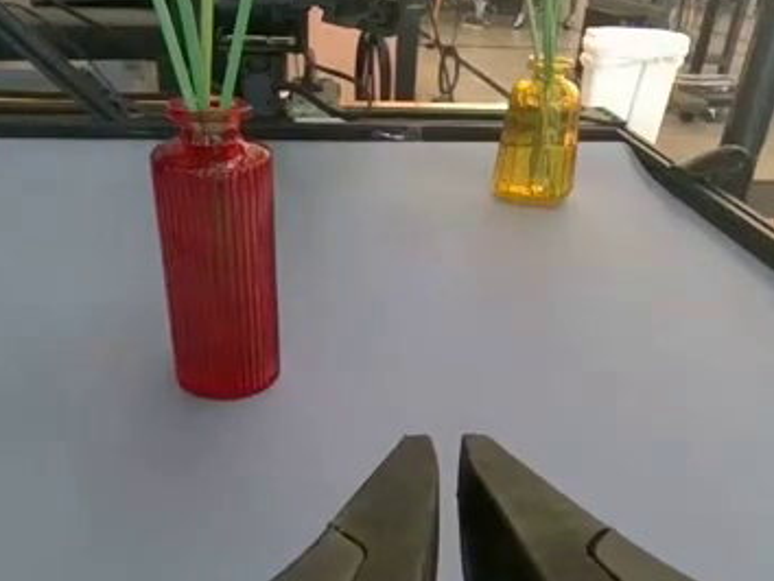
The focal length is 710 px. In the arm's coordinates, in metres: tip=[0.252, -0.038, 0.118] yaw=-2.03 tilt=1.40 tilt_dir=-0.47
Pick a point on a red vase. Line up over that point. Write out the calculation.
Red vase: at (213, 171)
Where the gripper would land: below the picture
Gap right in the picture ≈ -0.079 m
Gap up in the picture ≈ 0.203 m
Picture right, in the arm's axes = (cos(yaw), sin(yaw)) = (cos(-2.03), sin(-2.03)) = (-0.443, -0.896)
Picture up, in the arm's axes = (-sin(yaw), cos(yaw)) = (0.896, -0.443)
Move = gap right × picture right + gap up × picture up = -0.079 × (-0.443, -0.896) + 0.203 × (0.896, -0.443) = (0.217, -0.019) m
New position = tip + move = (0.252, -0.038) + (0.217, -0.019) = (0.469, -0.057) m
Distance to move = √(0.217² + (-0.019)²) = 0.218 m
Lined up already (within 0.02 m)? 0.218 ≥ 0.02, so no
